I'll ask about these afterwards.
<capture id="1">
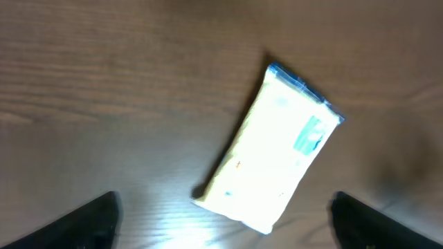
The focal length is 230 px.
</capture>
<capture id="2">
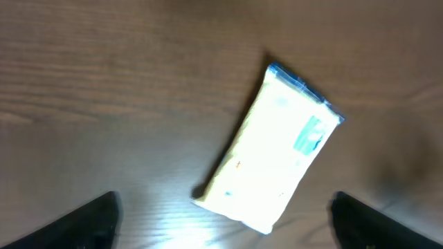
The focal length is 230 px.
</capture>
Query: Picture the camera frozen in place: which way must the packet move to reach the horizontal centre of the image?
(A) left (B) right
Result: (A) left
